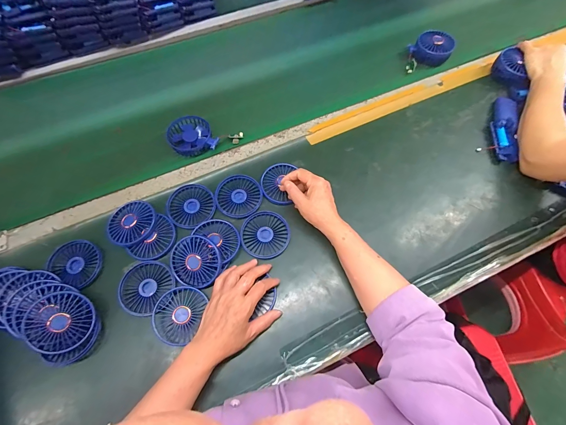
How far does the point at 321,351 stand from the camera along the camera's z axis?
1.483ft

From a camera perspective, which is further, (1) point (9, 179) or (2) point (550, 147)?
(1) point (9, 179)

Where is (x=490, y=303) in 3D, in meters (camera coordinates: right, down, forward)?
(0.764, 0.333, 1.062)

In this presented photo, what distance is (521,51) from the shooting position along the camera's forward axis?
0.621 metres

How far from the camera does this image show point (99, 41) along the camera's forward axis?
0.720 meters

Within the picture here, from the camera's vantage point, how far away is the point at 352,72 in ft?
2.320

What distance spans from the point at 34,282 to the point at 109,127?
0.378 m

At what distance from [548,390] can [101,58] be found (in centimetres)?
174.6

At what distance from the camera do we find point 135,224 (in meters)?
0.511

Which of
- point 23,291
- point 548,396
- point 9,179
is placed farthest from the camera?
point 548,396

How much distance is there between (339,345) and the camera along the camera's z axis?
0.454 m

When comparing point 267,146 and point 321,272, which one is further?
point 267,146

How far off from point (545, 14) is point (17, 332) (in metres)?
1.349

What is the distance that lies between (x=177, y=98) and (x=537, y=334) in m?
1.075

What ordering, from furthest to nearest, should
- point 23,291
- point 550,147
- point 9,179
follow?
point 9,179 → point 550,147 → point 23,291

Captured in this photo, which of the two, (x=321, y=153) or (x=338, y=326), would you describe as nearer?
(x=338, y=326)

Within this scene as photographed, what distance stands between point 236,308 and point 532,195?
0.590 meters

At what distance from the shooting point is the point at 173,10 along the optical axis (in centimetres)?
74.4

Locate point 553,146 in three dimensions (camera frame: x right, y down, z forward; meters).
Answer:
(0.479, -0.117, 0.509)

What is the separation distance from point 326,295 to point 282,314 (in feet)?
0.262

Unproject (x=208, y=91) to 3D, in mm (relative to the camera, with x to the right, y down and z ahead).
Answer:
(-180, -293, 696)

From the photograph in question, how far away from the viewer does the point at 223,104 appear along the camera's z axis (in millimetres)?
688

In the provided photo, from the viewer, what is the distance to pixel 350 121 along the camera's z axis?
24.49 inches
